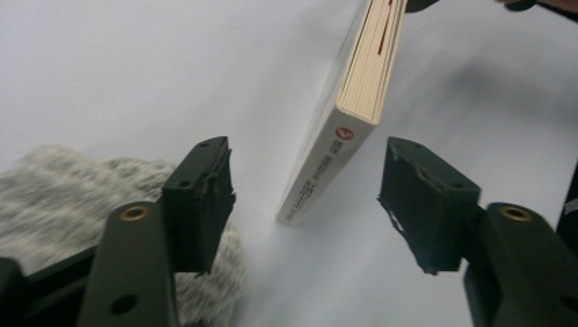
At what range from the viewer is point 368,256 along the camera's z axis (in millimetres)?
206

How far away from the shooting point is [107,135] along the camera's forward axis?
222mm

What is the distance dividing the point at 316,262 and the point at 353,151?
11.7 cm

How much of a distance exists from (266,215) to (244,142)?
6.3 centimetres

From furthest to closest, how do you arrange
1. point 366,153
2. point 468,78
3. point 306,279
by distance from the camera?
point 468,78 > point 366,153 > point 306,279

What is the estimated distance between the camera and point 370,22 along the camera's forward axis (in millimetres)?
116

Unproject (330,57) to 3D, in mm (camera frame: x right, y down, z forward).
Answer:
(41, -106, 295)

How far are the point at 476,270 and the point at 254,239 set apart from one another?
0.15 meters

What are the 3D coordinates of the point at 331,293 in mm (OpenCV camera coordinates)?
(28, 85, 192)

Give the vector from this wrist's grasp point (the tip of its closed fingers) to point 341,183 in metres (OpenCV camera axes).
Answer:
(0.031, 0.008, 0.117)

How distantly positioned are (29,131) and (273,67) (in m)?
0.20

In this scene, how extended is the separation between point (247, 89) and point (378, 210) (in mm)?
150

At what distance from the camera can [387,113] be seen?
27.0 centimetres

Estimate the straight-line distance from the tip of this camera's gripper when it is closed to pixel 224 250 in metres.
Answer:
0.06

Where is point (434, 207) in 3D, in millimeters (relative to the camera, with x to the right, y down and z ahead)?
(39, 12, 79)

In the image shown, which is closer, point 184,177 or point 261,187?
point 184,177

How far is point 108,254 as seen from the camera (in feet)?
0.20

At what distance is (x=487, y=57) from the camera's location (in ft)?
1.08

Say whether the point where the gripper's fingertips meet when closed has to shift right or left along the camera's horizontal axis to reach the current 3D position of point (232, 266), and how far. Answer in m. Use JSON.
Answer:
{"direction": "left", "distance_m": 0.038}

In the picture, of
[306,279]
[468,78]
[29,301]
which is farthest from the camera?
[468,78]

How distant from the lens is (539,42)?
0.35m

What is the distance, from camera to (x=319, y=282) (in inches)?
7.64

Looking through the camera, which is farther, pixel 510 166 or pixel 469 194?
pixel 510 166

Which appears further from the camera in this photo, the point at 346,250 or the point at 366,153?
the point at 366,153

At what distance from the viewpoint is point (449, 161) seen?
253 mm

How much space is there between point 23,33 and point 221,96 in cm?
18.3

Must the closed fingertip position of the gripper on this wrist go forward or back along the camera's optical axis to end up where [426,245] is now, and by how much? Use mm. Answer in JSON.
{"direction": "back", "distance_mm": 31}
